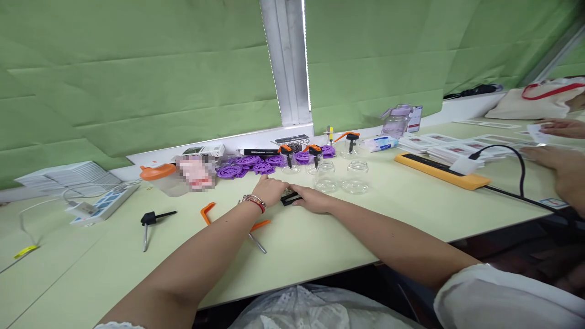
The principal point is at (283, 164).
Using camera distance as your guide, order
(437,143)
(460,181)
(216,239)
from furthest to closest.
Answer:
(437,143), (460,181), (216,239)

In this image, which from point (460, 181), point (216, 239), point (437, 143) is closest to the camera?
point (216, 239)

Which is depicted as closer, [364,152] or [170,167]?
[170,167]

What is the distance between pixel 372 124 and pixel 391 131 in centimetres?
11.9

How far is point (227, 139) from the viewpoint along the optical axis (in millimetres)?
660

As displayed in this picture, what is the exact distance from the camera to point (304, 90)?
0.639 meters

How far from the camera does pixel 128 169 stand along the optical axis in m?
0.646

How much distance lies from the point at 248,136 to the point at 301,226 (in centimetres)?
53.9

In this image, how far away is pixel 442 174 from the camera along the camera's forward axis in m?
0.409

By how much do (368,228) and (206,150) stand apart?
1.940 ft

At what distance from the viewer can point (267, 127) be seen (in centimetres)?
66.2

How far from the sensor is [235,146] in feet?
2.217

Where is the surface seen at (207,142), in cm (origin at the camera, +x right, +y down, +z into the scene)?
(-33.4, -12.6, 64.0)

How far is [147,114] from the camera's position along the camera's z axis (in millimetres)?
501

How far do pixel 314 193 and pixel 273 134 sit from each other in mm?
454

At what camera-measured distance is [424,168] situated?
442 millimetres

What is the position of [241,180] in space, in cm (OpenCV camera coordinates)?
(-16.2, 8.0, 56.1)

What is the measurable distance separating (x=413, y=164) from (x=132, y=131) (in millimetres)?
967

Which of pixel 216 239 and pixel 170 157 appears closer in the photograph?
pixel 216 239

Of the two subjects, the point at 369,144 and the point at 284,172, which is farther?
the point at 369,144

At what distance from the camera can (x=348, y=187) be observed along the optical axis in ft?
1.405

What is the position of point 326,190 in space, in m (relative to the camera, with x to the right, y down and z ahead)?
(0.127, 0.105, 0.442)

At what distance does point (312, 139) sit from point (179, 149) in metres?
0.588
